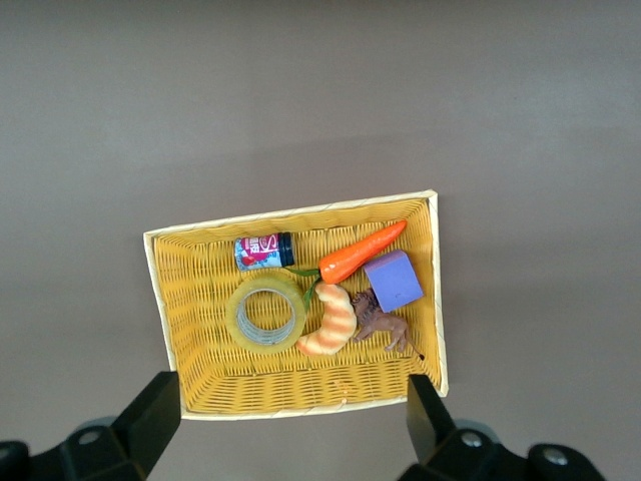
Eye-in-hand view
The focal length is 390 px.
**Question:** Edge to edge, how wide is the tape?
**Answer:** 4.4 in

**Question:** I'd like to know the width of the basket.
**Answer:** 15.1 in

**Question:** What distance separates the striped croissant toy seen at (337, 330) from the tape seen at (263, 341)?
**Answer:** 4.2 in

